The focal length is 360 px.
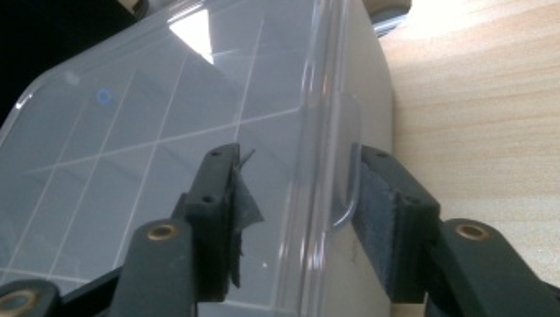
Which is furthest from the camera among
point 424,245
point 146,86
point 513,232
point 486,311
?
point 146,86

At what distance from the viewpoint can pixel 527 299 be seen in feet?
0.182

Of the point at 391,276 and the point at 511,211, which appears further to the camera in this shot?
the point at 511,211

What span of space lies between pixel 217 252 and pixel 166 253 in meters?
0.014

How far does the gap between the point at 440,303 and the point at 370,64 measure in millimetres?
124

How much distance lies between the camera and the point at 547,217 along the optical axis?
0.145 m

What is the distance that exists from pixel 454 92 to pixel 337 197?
12.9 centimetres

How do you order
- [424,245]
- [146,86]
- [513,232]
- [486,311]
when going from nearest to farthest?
1. [486,311]
2. [424,245]
3. [513,232]
4. [146,86]

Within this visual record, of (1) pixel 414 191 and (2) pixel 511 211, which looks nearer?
(1) pixel 414 191

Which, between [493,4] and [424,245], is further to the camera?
[493,4]

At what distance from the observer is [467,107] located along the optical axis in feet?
0.590

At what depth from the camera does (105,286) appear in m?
0.065

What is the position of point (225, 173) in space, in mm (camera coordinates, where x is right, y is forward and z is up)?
(-13, 86, -4)

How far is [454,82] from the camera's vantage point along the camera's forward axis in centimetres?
18.8

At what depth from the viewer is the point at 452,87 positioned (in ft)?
0.616

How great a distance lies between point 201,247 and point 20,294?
0.103ft

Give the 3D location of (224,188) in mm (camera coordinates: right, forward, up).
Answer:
(-13, 79, -7)

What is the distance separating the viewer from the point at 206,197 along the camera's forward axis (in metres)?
0.076

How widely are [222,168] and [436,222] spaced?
0.161 feet

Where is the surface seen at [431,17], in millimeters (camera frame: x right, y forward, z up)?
(89, 212, 84)

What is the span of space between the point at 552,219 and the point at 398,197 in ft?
0.358

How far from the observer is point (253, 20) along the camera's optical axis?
183 millimetres

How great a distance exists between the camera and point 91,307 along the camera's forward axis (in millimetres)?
64
